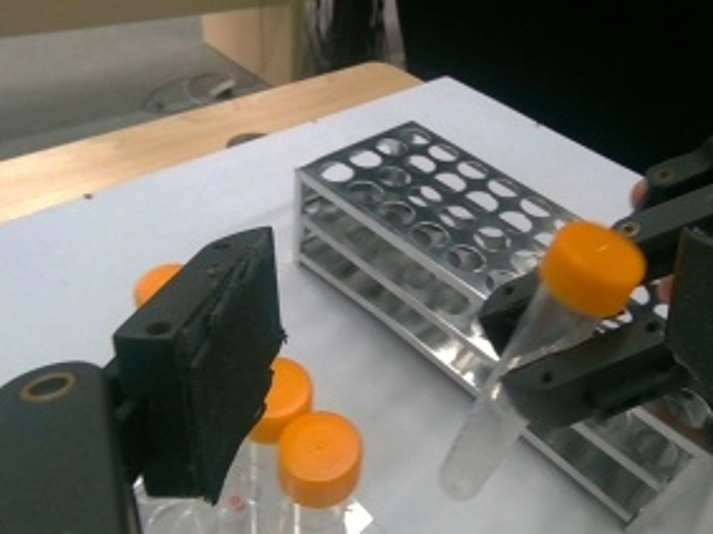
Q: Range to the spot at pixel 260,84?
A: 2.050 metres.
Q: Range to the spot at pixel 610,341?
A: 0.123 metres.
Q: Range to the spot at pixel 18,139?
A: 1.670 metres.
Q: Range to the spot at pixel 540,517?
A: 0.248 metres.
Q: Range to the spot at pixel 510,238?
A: 0.281 metres.
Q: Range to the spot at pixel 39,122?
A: 1.748 metres.
